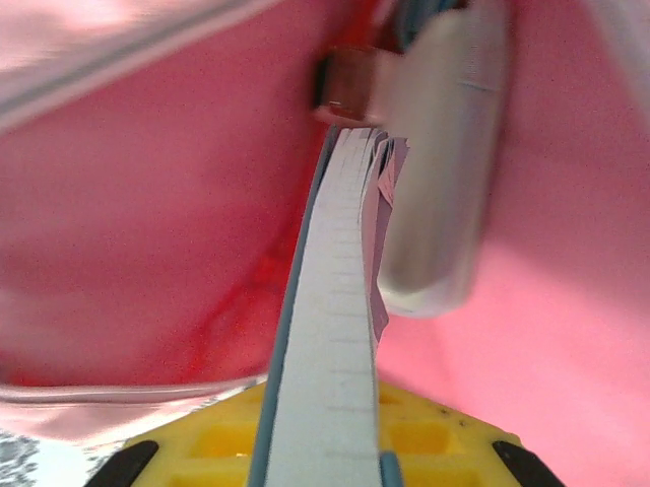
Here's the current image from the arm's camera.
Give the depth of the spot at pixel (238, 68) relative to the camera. 8.3 inches
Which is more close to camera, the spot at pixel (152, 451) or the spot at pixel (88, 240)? The spot at pixel (152, 451)
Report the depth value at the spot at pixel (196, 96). 7.8 inches
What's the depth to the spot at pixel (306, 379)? 2.5 inches
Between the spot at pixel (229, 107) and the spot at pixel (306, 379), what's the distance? 7.4 inches
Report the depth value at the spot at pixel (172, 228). 8.6 inches
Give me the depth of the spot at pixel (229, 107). 8.5 inches
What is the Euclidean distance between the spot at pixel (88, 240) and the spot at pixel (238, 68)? 4.5 inches
